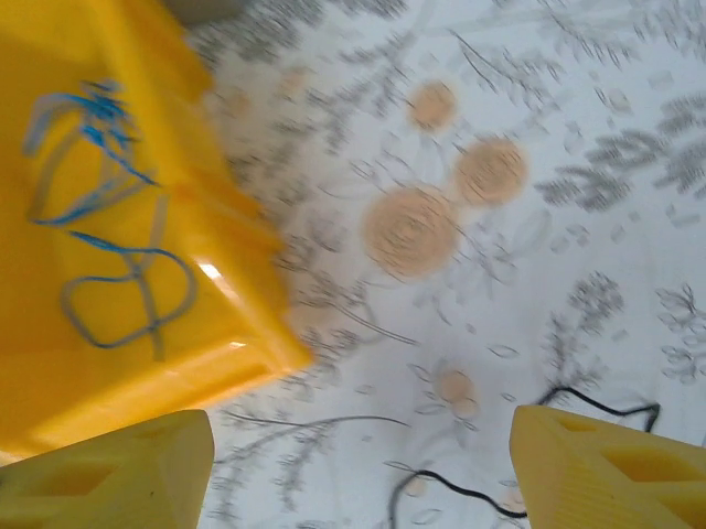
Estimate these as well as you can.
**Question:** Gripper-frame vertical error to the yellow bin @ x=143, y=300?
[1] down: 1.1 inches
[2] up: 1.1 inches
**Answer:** 1

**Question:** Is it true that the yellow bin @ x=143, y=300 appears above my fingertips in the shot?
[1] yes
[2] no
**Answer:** 1

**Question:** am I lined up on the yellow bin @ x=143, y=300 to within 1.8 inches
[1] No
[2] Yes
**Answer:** 1

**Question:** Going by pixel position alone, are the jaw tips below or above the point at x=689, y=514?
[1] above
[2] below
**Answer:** 1

